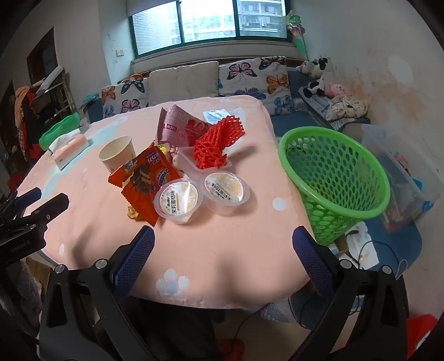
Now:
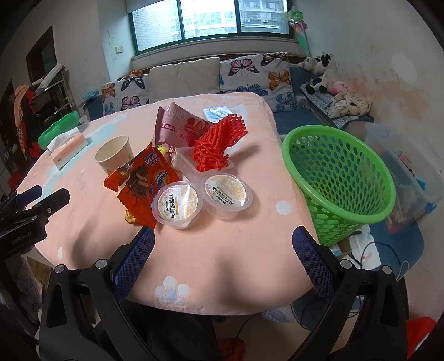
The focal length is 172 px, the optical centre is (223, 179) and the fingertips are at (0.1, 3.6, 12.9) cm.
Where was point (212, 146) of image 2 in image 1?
[212, 145]
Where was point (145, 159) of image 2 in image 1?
[148, 157]
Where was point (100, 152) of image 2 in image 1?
[104, 151]
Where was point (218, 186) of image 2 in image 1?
[217, 183]
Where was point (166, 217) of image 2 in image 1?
[168, 212]
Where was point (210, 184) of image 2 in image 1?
[209, 180]
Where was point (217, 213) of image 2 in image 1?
[216, 208]
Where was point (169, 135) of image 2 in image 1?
[171, 135]
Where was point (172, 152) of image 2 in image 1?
[173, 152]
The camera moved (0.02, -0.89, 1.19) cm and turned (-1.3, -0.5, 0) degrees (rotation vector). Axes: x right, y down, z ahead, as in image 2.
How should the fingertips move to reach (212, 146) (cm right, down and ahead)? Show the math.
Same point in image 1: (212, 145)
Lens distortion: small
Corrected for the turn = (212, 145) rotated by (1.3, 0.5, 0) degrees = (213, 141)
Parallax in y = 141 - 146 = -5 px, too small to triangulate
Depth by eye ≈ 23.6 cm
Right of the camera = (x - centre x) * depth / focal length = (212 - 223) * 23.6 / 172 = -1.5 cm
Down from the camera = (y - centre y) * depth / focal length = (146 - 179) * 23.6 / 172 = -4.5 cm
Offset = (right, down, depth) - fingertips = (-1.5, -4.5, 23.6) - (0.1, 3.6, 12.9) = (-1.6, -8.1, 10.7) cm
Is that point where the fingertips would close? no
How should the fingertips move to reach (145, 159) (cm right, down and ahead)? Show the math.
Same point in image 1: (148, 157)
Lens distortion: small
Corrected for the turn = (148, 157) rotated by (1.3, 0.5, 0) degrees = (150, 153)
Parallax in y = 153 - 159 = -6 px, too small to triangulate
Depth by eye ≈ 22.3 cm
Right of the camera ≈ -10.9 cm
Down from the camera ≈ -2.8 cm
Offset = (right, down, depth) - fingertips = (-10.9, -2.8, 22.3) - (0.1, 3.6, 12.9) = (-11.0, -6.4, 9.4) cm
Is that point where the fingertips would close? no
